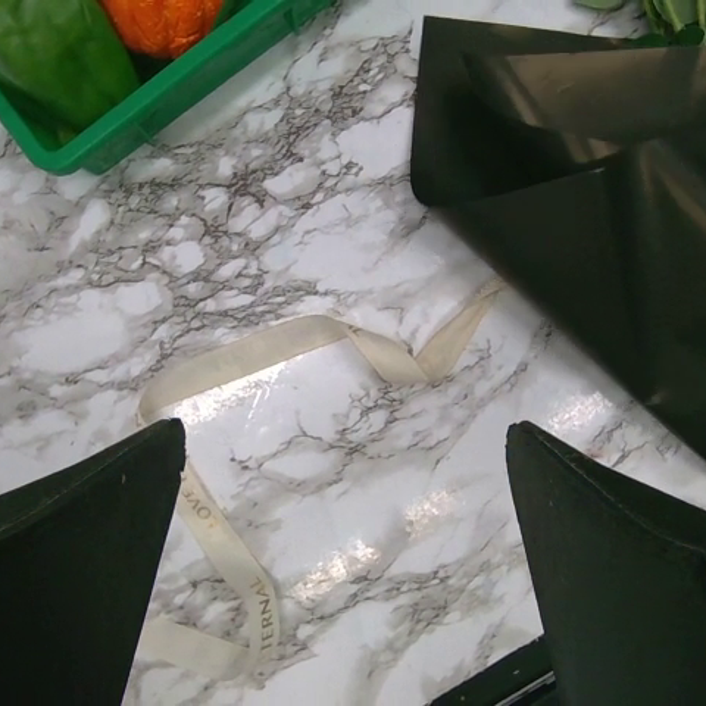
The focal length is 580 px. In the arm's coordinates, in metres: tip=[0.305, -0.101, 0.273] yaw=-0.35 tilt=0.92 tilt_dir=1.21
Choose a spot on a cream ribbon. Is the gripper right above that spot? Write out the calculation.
Cream ribbon: pixel (181, 646)
Where the gripper would land: (352, 403)
Gap right in the picture: about -0.122 m
Gap up in the picture: about -0.171 m
Picture right, in the arm's axes = (cos(yaw), sin(yaw)) = (cos(-0.35), sin(-0.35)) = (0.939, -0.343)
Picture up, in the arm's axes = (-sin(yaw), cos(yaw)) = (0.343, 0.939)
Move = gap right * picture right + gap up * picture up = -0.122 * (0.939, -0.343) + (-0.171) * (0.343, 0.939) = (-0.173, -0.119) m
Target = tip + move = (0.305, -0.101) + (-0.173, -0.119) = (0.132, -0.220) m
Distance to move = sqrt((-0.173)^2 + (-0.119)^2) = 0.210 m
Lined up (within 0.02 m)? 0.210 >= 0.02, so no
